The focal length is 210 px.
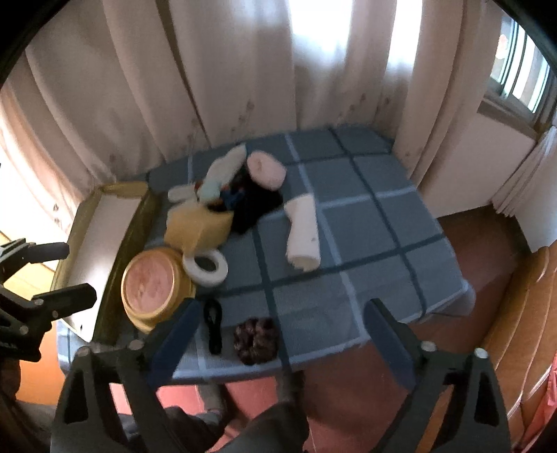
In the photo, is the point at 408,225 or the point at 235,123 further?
the point at 235,123

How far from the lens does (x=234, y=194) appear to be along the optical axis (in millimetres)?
311

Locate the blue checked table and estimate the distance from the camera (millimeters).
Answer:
(383,223), 314 millimeters

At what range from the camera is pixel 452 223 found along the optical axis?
1124mm

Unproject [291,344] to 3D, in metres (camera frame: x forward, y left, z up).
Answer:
(0.240, -0.012, -0.127)

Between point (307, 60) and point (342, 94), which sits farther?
point (342, 94)

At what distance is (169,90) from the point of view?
263mm

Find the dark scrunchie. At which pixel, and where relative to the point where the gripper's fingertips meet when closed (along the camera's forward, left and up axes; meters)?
(256, 335), offset (0.092, 0.029, -0.070)

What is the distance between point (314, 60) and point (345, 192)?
0.822 feet

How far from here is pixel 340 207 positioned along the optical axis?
0.330 metres

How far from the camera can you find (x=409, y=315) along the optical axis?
0.246m

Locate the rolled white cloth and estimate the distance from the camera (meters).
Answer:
(303,233), 0.274 meters

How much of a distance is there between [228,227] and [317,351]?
204 millimetres

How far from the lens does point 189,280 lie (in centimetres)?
24.2

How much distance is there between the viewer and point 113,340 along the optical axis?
0.227m

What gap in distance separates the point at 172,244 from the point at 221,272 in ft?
0.246

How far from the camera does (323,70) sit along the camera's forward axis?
0.299m

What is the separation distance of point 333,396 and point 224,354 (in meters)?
0.833

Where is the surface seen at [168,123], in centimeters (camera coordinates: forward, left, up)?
(32.4, 21.5, 22.1)
